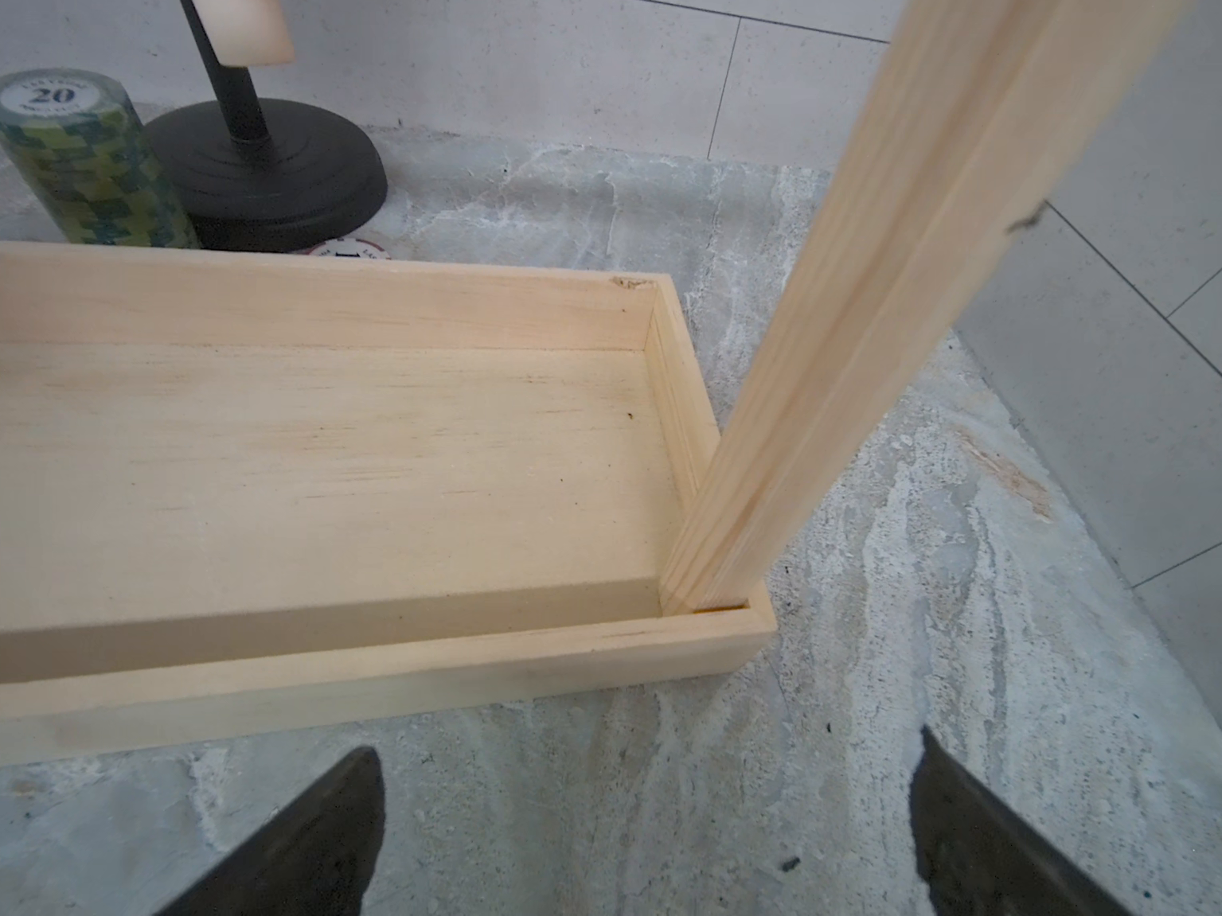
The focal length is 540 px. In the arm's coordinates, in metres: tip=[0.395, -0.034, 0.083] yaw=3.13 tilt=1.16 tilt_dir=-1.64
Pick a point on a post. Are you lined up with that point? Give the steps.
Post: pixel (1021, 48)
Going straight down, the gripper lands at: (603, 834)
Gap right in the image ≈ 0.024 m
Gap up in the image ≈ 0.045 m
Image right, in the arm's axes = (cos(yaw), sin(yaw)) = (cos(3.13), sin(3.13)) = (-1.000, 0.012)
Image up, in the arm's axes = (-sin(yaw), cos(yaw)) = (-0.012, -1.000)
Move = gap right × image right + gap up × image up = 0.024 × (-1.000, 0.012) + 0.045 × (-0.012, -1.000) = (-0.025, -0.045) m
Target = tip + move = (0.395, -0.034) + (-0.025, -0.045) = (0.370, -0.079) m
Distance to move = √((-0.025)² + (-0.045)²) = 0.051 m
Lined up (within 0.02 m)? 0.051 ≥ 0.02, so no
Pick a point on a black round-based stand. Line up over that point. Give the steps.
Black round-based stand: pixel (273, 168)
Going straight down, the gripper lands at: (603, 834)
Gap right in the image ≈ -0.181 m
Gap up in the image ≈ 0.252 m
Image right, in the arm's axes = (cos(yaw), sin(yaw)) = (cos(3.13), sin(3.13)) = (-1.000, 0.012)
Image up, in the arm's axes = (-sin(yaw), cos(yaw)) = (-0.012, -1.000)
Move = gap right × image right + gap up × image up = -0.181 × (-1.000, 0.012) + 0.252 × (-0.012, -1.000) = (0.178, -0.254) m
Target = tip + move = (0.395, -0.034) + (0.178, -0.254) = (0.573, -0.288) m
Distance to move = √(0.178² + (-0.254)²) = 0.310 m
Lined up already (within 0.02 m)? 0.310 ≥ 0.02, so no
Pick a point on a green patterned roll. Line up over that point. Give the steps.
Green patterned roll: pixel (60, 118)
Going straight down, the gripper lands at: (603, 834)
Gap right in the image ≈ -0.196 m
Gap up in the image ≈ 0.171 m
Image right, in the arm's axes = (cos(yaw), sin(yaw)) = (cos(3.13), sin(3.13)) = (-1.000, 0.012)
Image up, in the arm's axes = (-sin(yaw), cos(yaw)) = (-0.012, -1.000)
Move = gap right × image right + gap up × image up = -0.196 × (-1.000, 0.012) + 0.171 × (-0.012, -1.000) = (0.194, -0.173) m
Target = tip + move = (0.395, -0.034) + (0.194, -0.173) = (0.589, -0.207) m
Distance to move = √(0.194² + (-0.173)²) = 0.260 m
Lined up already (within 0.02 m)? 0.260 ≥ 0.02, so no
